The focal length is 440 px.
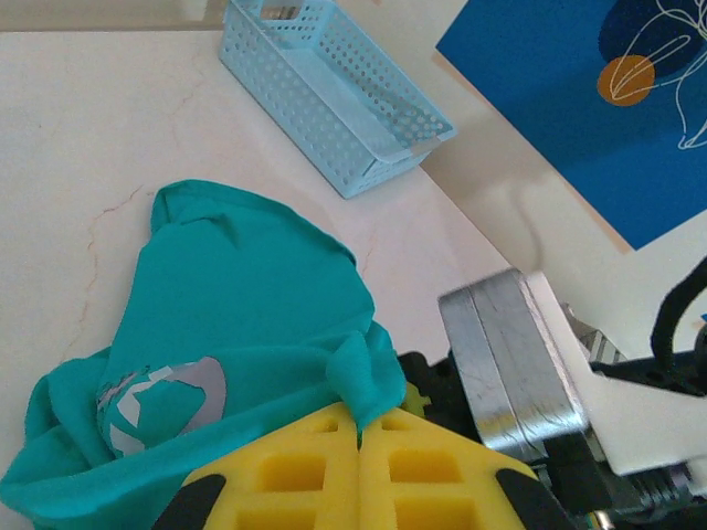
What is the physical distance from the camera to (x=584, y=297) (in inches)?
26.63

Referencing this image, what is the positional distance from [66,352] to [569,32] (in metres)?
0.645

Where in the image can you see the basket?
(331, 99)

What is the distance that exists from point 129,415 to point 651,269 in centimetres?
66.0

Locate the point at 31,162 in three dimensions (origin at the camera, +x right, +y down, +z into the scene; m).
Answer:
(-0.276, -0.087, 0.367)

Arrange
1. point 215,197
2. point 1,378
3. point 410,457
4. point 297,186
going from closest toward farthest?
point 410,457
point 1,378
point 215,197
point 297,186

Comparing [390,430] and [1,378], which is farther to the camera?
[1,378]

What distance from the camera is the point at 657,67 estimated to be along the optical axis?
1.684 feet

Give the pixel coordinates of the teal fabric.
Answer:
(365, 375)

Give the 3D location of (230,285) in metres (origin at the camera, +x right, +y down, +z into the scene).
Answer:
(-0.111, 0.019, 0.388)

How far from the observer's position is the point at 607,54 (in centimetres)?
53.5

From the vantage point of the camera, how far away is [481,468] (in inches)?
2.54

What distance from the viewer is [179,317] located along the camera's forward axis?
34.0 cm

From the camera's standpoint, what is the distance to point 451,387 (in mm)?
162

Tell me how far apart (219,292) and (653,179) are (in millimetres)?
556

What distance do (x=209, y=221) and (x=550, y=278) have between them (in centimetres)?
54.0

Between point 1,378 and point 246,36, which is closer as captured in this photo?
point 1,378

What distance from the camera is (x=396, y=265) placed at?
53.0 cm

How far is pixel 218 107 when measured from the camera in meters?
0.524
